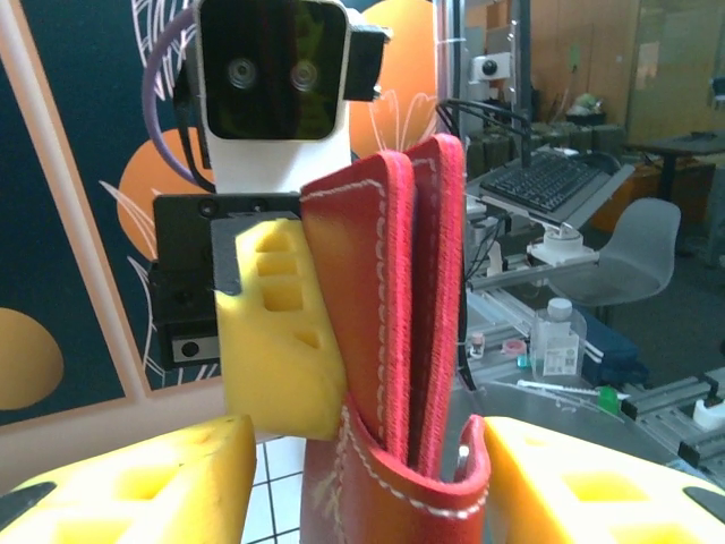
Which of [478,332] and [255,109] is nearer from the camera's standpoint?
[255,109]

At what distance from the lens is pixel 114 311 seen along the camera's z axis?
716 millimetres

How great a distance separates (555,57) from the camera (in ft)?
13.206

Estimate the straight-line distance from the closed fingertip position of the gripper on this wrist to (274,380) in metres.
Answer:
0.023

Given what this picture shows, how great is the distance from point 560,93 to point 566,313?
399.3 centimetres

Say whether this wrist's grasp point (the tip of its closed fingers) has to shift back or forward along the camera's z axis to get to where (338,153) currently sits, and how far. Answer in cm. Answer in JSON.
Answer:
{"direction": "forward", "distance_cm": 6.9}

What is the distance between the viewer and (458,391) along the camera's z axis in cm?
86.9

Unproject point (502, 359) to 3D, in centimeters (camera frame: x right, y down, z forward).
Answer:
(30.1, 18.1, 94.8)

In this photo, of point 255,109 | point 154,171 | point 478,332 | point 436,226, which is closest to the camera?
point 436,226

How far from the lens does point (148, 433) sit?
798 millimetres

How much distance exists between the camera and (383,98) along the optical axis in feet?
2.323

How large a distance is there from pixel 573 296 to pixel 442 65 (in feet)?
3.205

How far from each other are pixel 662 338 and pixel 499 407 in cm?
203.0

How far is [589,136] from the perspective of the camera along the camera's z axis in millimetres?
3715

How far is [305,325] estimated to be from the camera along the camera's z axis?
97 mm

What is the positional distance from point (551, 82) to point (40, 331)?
4.524 m

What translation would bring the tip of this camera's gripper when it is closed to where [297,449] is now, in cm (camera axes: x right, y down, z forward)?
(-11.0, 26.6, 67.5)

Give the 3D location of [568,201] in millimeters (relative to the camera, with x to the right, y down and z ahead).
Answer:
(343, -121, 736)

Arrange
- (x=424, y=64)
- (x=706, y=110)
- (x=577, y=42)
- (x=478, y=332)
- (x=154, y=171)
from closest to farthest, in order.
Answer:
(x=154, y=171) < (x=424, y=64) < (x=478, y=332) < (x=706, y=110) < (x=577, y=42)

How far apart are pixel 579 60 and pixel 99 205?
14.248ft

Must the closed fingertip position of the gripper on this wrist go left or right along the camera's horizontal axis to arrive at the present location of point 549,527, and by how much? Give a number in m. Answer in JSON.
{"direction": "right", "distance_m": 0.025}

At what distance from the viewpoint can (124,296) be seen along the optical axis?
0.711 m

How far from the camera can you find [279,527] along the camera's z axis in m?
0.631

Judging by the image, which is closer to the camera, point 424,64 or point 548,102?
point 424,64

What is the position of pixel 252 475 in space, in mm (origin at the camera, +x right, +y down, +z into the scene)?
(-22, 41, 91)

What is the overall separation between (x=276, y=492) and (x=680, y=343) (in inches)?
93.36

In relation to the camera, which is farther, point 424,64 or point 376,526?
point 424,64
